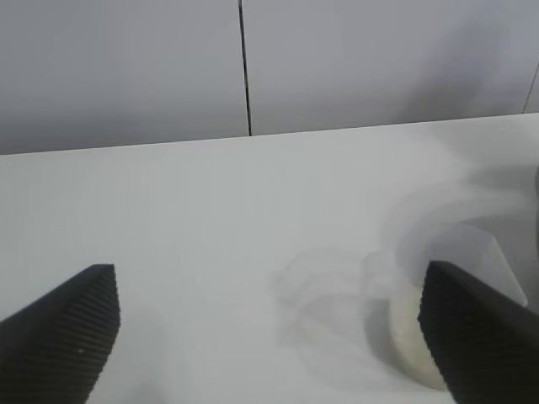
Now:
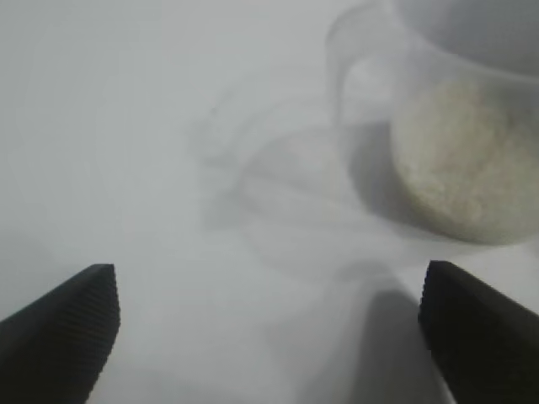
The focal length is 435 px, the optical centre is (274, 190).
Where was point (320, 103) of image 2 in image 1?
[352, 281]
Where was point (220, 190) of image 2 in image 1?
[285, 322]
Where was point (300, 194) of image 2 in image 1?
[333, 334]
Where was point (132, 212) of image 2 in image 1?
[231, 323]
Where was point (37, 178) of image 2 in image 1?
[175, 289]
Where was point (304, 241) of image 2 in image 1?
[332, 363]
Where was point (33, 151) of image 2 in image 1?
[173, 272]
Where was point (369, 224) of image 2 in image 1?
[371, 362]
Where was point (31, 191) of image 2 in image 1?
[171, 297]
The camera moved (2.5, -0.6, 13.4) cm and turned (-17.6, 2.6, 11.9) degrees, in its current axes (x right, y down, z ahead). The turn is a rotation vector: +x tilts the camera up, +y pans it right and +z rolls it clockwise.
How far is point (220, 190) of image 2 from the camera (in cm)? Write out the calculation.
Same point in image 1: (285, 322)
Lens distortion: small
With the camera's turn undone = (285, 322) rotated by (17.6, -2.6, -11.9) degrees = (277, 183)
Parallax in x = 277 - 220 = 57 px
Pixels from centre = 277 - 274 = 3 px
Depth = (focal length × move right - pixels from centre × move ahead) / parallax = (435 × 2.5 - 3 × 13.4) / 57 = (1087.5 - 40.2) / 57 = 1047.3 / 57 = 18.4 cm
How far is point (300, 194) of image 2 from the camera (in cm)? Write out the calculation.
Same point in image 1: (333, 334)
Lens distortion: small
With the camera's turn undone = (333, 334) rotated by (17.6, -2.6, -11.9) degrees = (324, 184)
Parallax in x = 324 - 300 = 24 px
Pixels from centre = 324 - 274 = 50 px
Depth = (focal length × move right - pixels from centre × move ahead) / parallax = (435 × 2.5 - 50 × 13.4) / 24 = (1087.5 - 670) / 24 = 417.5 / 24 = 17.4 cm
